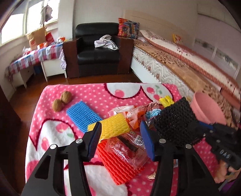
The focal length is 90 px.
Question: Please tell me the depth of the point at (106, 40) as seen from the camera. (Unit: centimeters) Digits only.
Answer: 114.1

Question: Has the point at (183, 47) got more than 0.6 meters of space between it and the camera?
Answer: yep

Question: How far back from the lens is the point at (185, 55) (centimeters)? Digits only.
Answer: 65.9

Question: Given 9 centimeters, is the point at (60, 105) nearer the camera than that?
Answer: nope

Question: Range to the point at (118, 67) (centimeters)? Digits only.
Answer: 125.9

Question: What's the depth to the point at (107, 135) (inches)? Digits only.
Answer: 5.7

